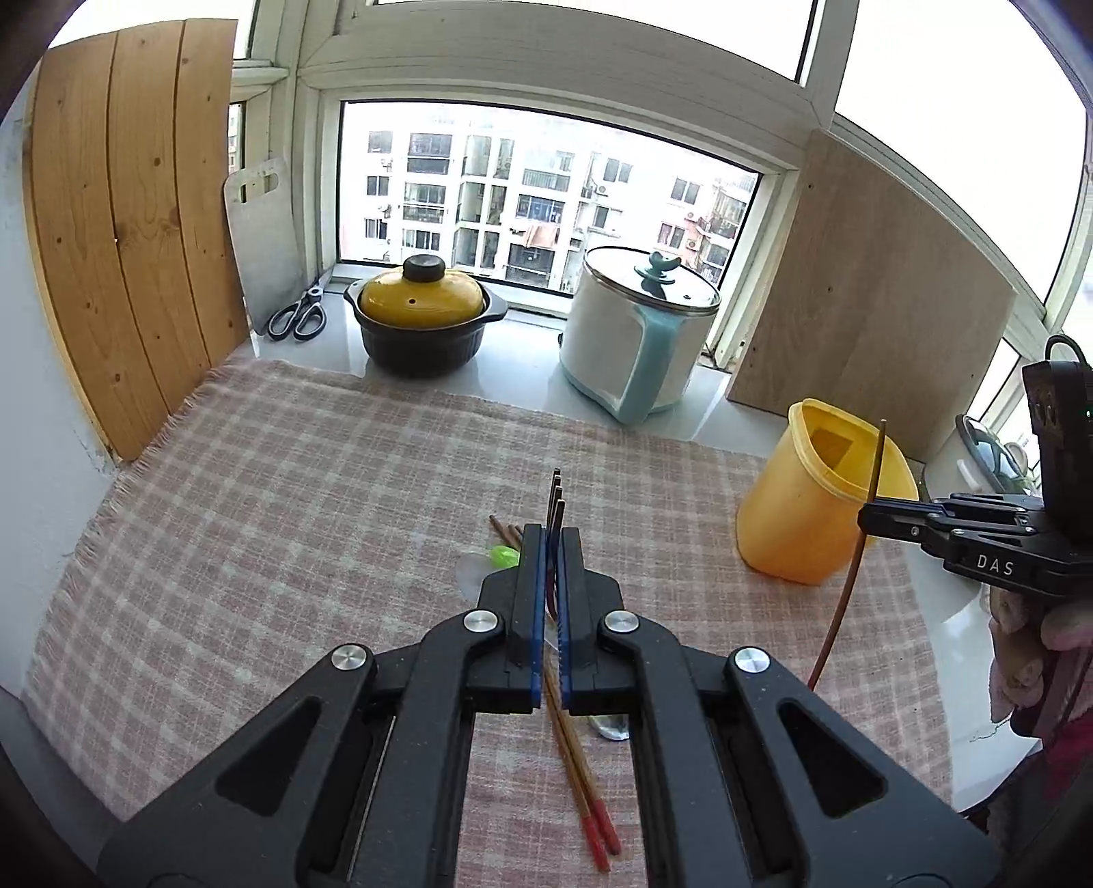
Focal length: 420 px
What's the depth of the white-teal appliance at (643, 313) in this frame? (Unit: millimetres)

391 millimetres

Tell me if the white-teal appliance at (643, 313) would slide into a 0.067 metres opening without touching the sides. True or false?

False

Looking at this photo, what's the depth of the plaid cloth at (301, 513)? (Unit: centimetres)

31.3 centimetres

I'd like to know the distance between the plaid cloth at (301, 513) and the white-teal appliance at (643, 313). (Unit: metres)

0.365 metres

